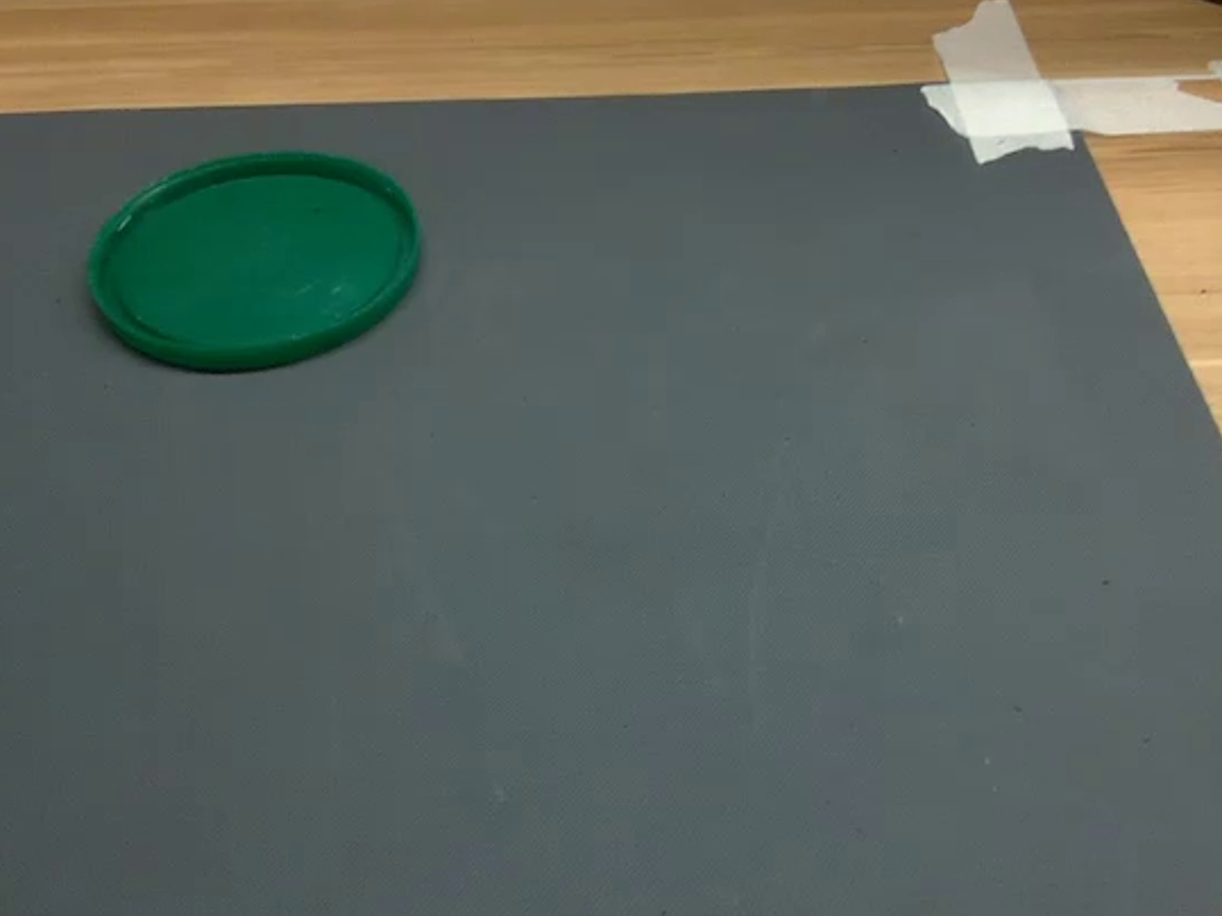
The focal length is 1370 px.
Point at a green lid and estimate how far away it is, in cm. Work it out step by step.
Position in the image: (250, 264)
Edge pixels: (90, 282), (419, 241)
Size in the image = √((419 - 90)² + (282 - 241)²) = 332 px
Actual size ≈ 8.7 cm
Distance = focal length · actual size / size in the image = 1370 · 8.7 / 332 = 35.9 cm
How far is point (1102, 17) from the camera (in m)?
0.470
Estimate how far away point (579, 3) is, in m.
0.481
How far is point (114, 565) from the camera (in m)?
0.309
